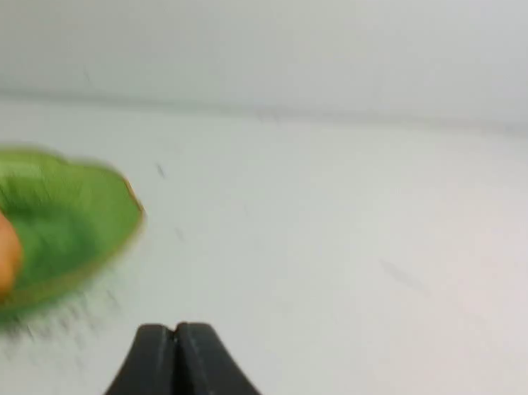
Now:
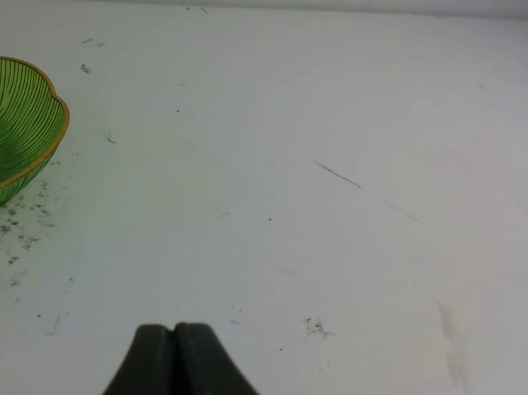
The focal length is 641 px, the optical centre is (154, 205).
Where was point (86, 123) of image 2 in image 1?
[157, 219]
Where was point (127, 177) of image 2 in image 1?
[194, 271]
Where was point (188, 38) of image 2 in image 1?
[259, 143]
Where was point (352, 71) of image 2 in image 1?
[424, 178]
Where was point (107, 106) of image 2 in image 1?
[178, 204]
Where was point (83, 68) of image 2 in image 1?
[159, 169]
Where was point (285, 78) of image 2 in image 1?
[354, 183]
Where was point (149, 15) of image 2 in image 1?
[223, 121]
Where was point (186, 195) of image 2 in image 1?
[251, 291]
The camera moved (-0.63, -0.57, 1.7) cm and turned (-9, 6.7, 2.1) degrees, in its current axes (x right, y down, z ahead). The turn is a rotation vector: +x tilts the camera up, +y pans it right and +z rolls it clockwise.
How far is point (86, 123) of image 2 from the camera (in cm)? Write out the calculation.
Match in image 1: (157, 219)
Lens distortion: small
With the camera's turn undone = (157, 219) rotated by (9, -6.7, -2.1) degrees = (80, 119)
Parallax in x = 80 - 86 = -6 px, too small to triangulate
Estimated depth ≈ 49.3 cm
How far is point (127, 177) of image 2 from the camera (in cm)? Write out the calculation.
Match in image 1: (194, 271)
Lens distortion: small
With the camera's turn undone = (194, 271) rotated by (9, -6.7, -2.1) degrees = (119, 170)
Parallax in x = 119 - 127 = -8 px, too small to triangulate
Estimated depth ≈ 43.2 cm
